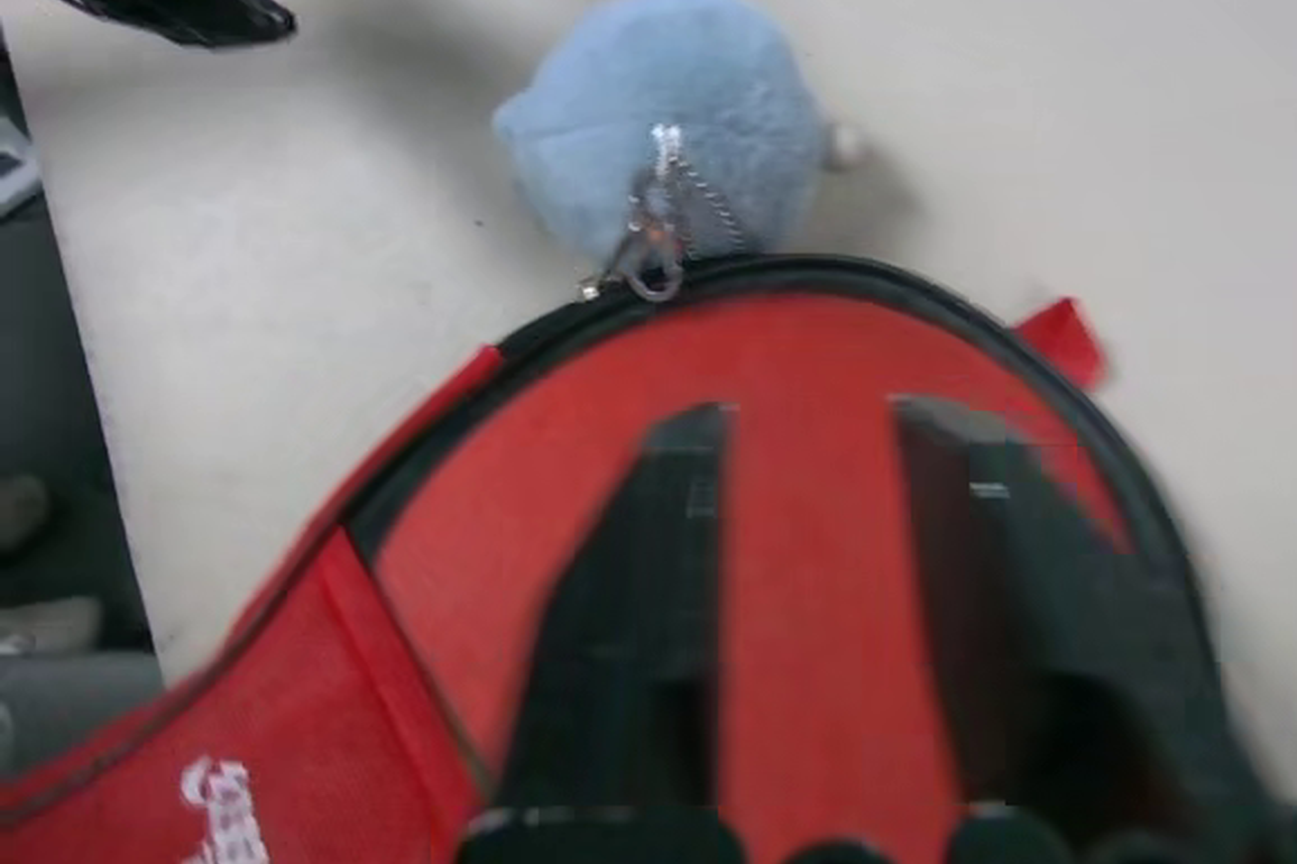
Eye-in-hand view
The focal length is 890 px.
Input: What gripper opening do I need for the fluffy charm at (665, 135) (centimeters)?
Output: I'd estimate 7.7 centimeters.
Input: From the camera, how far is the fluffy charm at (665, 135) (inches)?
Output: Its depth is about 8.3 inches.
